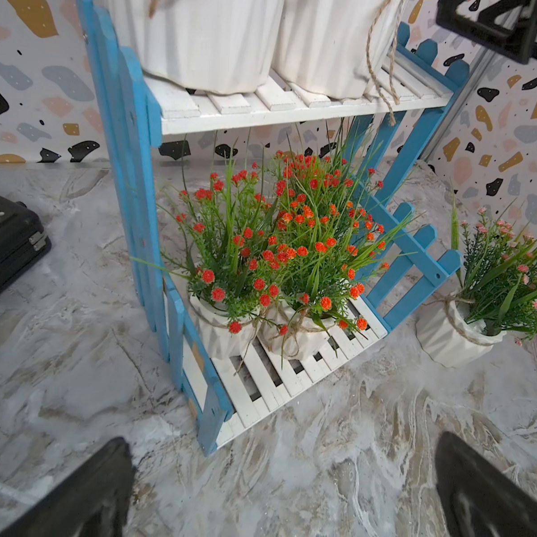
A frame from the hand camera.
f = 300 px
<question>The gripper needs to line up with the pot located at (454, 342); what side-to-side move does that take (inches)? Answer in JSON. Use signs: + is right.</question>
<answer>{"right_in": 9.2}</answer>
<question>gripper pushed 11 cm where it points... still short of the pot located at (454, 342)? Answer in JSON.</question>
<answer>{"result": true}</answer>
